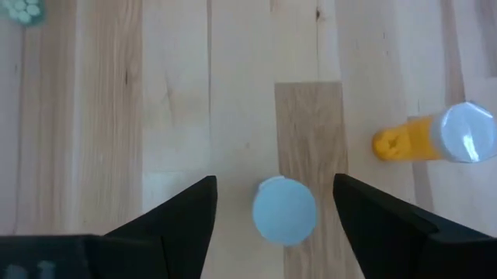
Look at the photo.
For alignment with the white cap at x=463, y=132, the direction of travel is right.
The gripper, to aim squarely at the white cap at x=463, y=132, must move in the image up.
